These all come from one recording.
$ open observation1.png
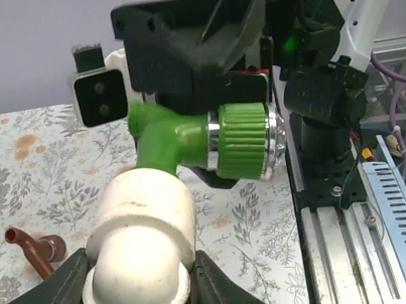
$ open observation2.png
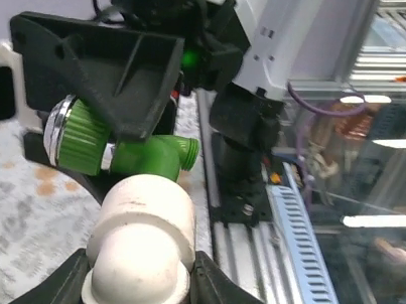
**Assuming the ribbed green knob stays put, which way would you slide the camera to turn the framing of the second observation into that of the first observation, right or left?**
left

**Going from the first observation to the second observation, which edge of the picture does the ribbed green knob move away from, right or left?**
right

